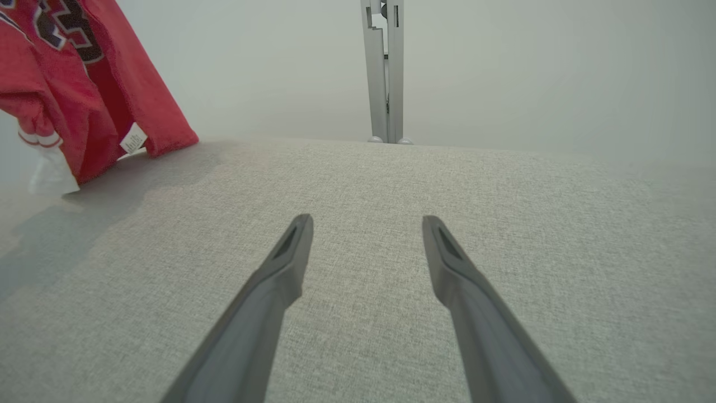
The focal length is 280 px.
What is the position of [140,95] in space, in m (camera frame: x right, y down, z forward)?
(-0.247, -0.119, 0.307)

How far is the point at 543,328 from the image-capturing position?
0.144 meters

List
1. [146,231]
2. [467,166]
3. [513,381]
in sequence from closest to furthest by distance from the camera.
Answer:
[513,381]
[146,231]
[467,166]

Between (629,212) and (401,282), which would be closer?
(401,282)

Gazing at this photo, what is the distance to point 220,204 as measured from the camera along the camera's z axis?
26.3 centimetres

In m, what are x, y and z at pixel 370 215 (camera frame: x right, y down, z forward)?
(0.010, 0.013, 0.227)

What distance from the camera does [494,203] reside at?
8.94 inches

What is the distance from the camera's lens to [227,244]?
0.216m

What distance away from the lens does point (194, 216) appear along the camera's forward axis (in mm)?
251

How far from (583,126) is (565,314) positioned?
0.526 m

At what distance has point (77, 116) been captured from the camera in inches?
9.92

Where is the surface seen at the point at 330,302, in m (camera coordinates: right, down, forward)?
(-0.016, 0.062, 0.167)

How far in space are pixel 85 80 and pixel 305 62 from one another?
426mm

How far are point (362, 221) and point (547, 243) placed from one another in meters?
0.131

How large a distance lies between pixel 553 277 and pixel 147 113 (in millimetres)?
425

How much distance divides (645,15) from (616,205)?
416 mm

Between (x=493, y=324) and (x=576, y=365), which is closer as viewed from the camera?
(x=493, y=324)

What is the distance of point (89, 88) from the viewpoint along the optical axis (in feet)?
0.852

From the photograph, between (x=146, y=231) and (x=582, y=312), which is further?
(x=146, y=231)

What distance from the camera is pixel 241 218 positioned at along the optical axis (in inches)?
9.51

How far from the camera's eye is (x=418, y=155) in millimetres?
320

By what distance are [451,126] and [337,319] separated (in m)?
0.537

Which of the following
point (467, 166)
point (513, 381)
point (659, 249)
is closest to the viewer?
point (513, 381)
